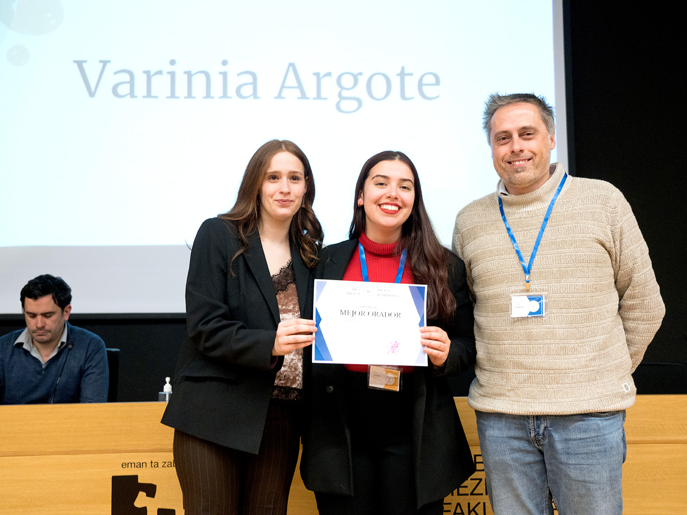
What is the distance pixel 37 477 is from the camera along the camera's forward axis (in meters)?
1.93

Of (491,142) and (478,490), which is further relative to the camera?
(478,490)

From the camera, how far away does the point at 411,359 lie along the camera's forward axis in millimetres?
1367

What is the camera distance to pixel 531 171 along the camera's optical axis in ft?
4.95

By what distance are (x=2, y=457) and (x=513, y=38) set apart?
11.4 ft

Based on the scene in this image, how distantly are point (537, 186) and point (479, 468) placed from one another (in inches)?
44.3

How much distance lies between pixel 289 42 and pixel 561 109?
1.82 metres

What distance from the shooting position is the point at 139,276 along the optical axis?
334 cm

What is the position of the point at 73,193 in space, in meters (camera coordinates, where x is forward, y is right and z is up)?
(3.21, -1.64, 0.39)

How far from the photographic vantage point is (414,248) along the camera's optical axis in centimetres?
157

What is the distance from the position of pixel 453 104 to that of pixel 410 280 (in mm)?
2128

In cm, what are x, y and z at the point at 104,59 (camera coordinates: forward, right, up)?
(323, -147, 122)

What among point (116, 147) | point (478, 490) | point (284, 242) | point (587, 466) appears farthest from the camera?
point (116, 147)

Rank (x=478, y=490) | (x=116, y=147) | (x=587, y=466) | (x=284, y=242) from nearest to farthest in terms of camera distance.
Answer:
(x=587, y=466), (x=284, y=242), (x=478, y=490), (x=116, y=147)

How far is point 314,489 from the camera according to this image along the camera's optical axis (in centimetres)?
140

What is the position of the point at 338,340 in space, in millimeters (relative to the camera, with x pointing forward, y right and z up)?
(1367, -12, -217)

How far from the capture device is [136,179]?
3.22 meters

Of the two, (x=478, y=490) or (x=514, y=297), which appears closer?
(x=514, y=297)

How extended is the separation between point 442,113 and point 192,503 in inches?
106

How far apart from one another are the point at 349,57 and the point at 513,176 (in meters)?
2.07

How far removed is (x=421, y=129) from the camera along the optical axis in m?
3.30

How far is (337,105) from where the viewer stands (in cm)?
329

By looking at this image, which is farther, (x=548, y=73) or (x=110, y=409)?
(x=548, y=73)
